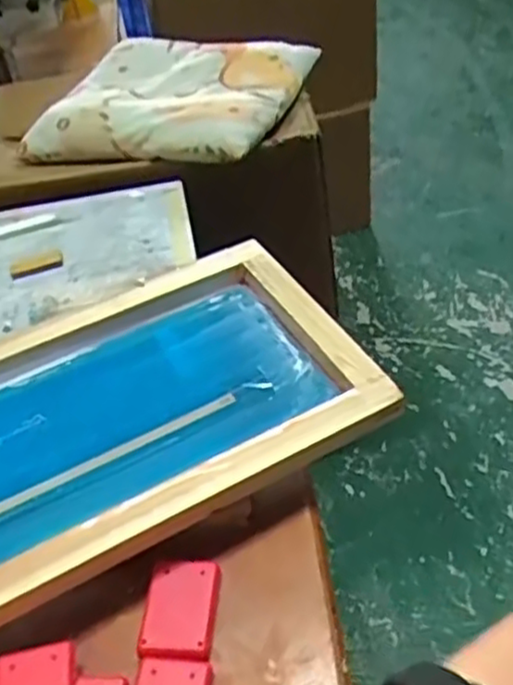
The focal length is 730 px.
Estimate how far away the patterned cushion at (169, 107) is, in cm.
112.4
